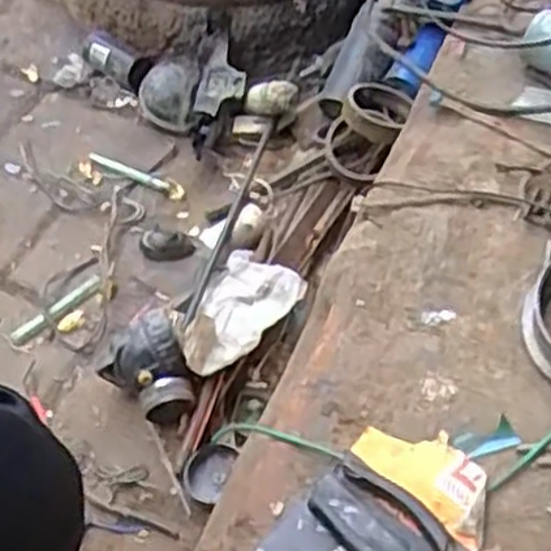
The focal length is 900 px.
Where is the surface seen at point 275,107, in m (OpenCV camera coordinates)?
(0.001, -0.189, 1.008)

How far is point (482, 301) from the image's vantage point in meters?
0.691

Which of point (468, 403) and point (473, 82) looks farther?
point (473, 82)

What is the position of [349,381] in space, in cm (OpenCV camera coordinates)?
(5.7, 8.0, 67.6)

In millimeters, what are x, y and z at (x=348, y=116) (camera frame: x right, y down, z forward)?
(78, -168, 948)

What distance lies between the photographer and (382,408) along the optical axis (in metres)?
0.656

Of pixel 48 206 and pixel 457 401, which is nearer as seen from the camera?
pixel 457 401

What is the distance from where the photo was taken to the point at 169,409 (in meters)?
0.817

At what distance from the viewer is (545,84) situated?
81.0cm

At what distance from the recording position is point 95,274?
3.059 ft

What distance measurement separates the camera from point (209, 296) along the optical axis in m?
0.882

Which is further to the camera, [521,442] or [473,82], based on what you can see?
[473,82]

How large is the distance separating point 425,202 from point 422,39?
0.992 feet

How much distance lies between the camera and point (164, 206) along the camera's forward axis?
996mm

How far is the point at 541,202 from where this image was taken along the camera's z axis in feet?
2.382

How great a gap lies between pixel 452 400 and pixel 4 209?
0.586 meters

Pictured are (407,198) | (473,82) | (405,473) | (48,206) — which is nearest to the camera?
(405,473)

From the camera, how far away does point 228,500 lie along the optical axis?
657mm

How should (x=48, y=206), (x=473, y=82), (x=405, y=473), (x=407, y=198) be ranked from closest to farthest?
(x=405, y=473), (x=407, y=198), (x=473, y=82), (x=48, y=206)

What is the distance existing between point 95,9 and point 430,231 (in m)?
0.620

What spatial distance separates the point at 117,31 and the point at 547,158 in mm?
612

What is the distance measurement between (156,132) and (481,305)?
513 millimetres

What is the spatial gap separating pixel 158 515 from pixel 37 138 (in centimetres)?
50.2
